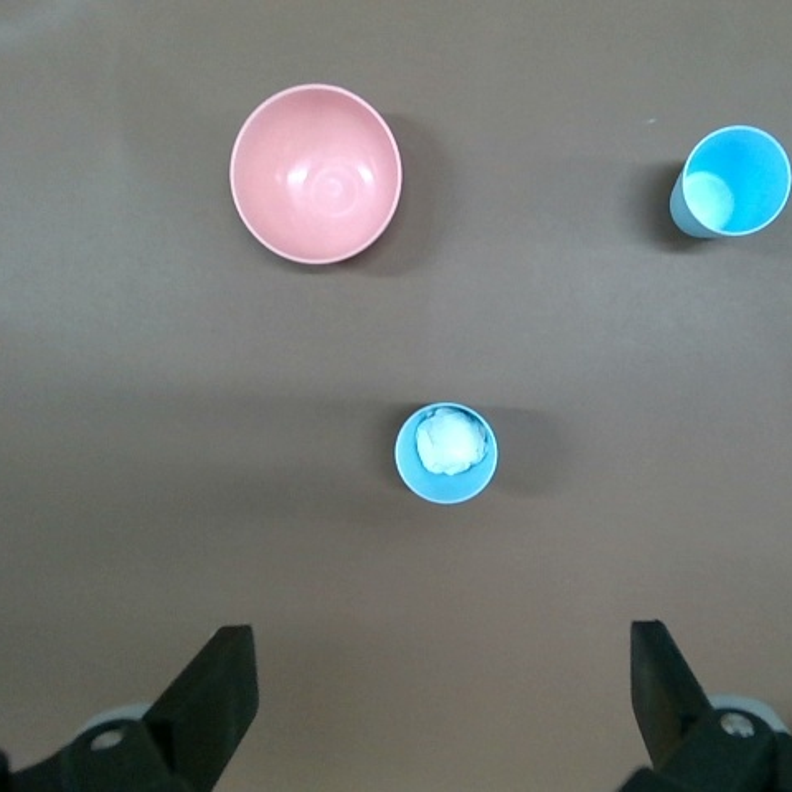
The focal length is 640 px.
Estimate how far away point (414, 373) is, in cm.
55.3
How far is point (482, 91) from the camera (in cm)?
52.5
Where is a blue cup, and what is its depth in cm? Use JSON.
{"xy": [735, 182], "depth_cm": 51.1}
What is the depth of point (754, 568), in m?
0.556
